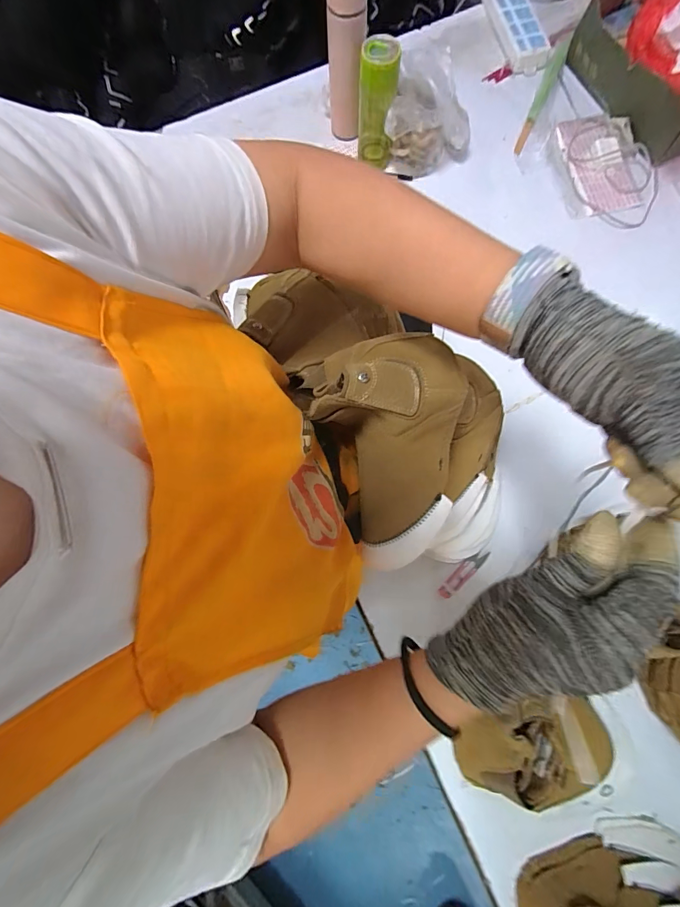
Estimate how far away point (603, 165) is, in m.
0.764
